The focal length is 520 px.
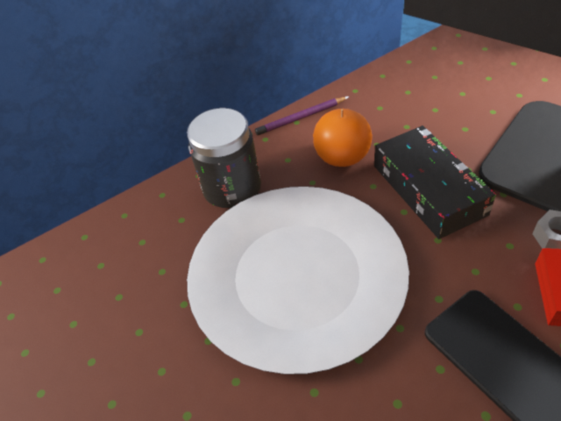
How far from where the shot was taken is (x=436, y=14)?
58.2 cm

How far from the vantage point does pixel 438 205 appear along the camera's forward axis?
0.537m

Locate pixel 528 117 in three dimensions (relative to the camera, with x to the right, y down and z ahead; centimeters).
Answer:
(30.6, -11.4, 64.6)

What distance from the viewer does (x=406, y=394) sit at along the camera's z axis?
0.452 m

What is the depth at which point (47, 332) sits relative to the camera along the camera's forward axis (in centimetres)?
52.6

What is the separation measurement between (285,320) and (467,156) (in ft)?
1.000

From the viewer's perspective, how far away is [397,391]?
454 mm

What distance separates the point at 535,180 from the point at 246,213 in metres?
0.323

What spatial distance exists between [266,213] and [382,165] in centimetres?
14.7

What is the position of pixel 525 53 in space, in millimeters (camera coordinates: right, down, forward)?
(350, -224, 747)

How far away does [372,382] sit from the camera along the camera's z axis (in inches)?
18.16

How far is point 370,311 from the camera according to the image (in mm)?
494

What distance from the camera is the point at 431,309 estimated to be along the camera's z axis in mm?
502

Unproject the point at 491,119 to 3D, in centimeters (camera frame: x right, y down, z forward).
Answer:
(26.8, -11.5, 66.6)

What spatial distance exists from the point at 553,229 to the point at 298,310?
28.2 cm

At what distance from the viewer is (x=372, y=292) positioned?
1.669ft
